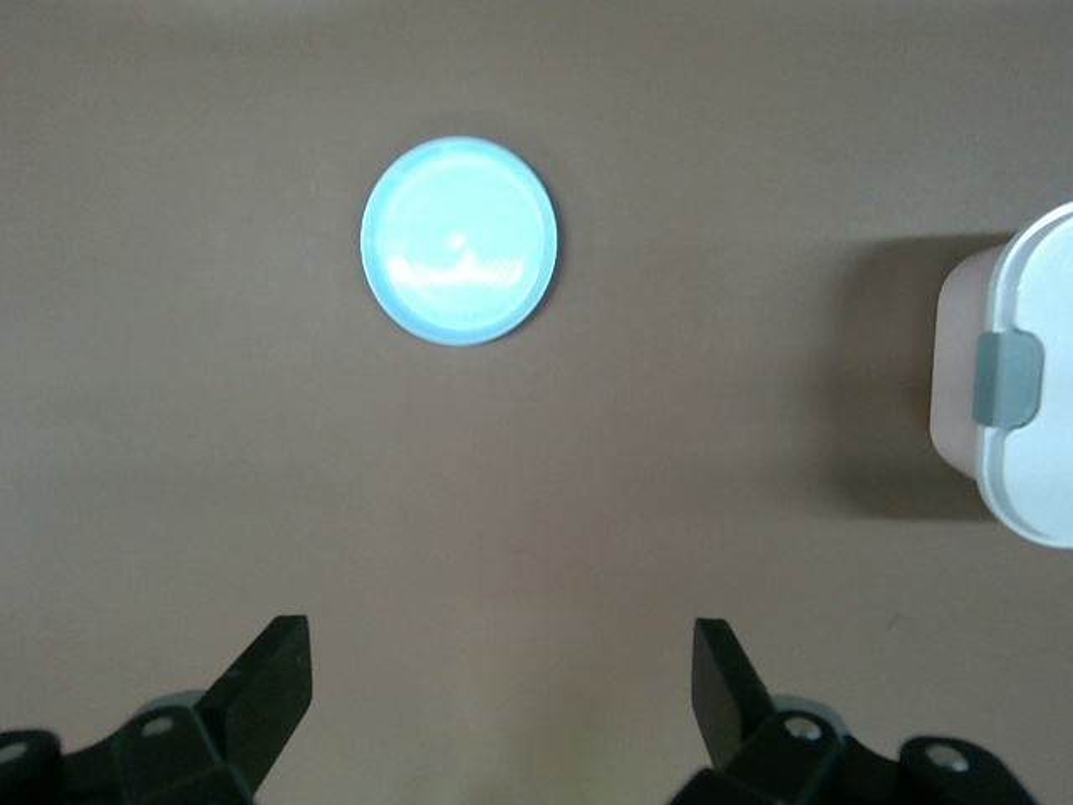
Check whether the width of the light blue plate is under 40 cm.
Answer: yes
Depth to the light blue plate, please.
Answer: 61.0 cm
